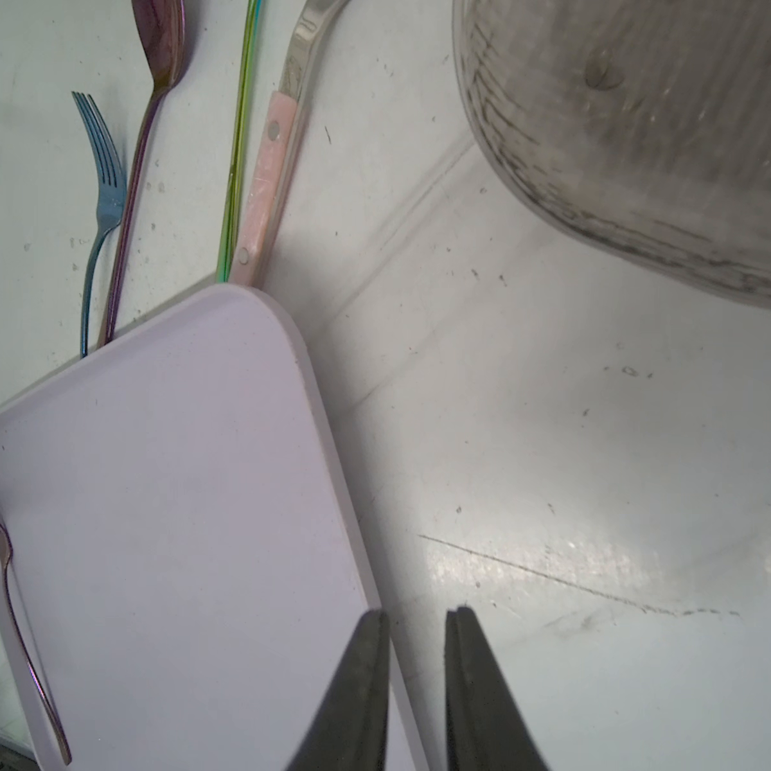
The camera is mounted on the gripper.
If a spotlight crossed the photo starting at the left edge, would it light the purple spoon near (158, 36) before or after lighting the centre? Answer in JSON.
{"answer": "before"}
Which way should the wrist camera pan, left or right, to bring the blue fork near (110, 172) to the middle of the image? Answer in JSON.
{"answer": "left"}
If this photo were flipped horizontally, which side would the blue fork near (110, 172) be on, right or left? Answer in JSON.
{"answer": "right"}
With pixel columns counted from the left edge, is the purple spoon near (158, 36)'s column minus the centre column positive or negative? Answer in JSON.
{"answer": "negative"}
